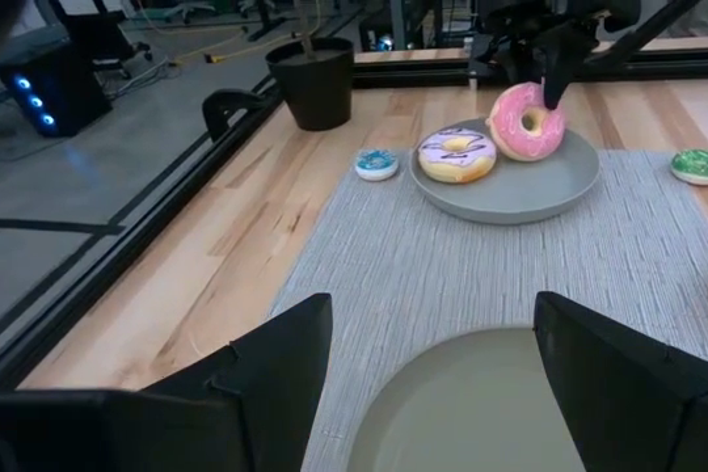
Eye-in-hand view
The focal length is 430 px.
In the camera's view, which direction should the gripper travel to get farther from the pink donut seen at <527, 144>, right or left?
Left
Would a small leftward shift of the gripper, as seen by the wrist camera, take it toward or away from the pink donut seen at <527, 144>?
Away from
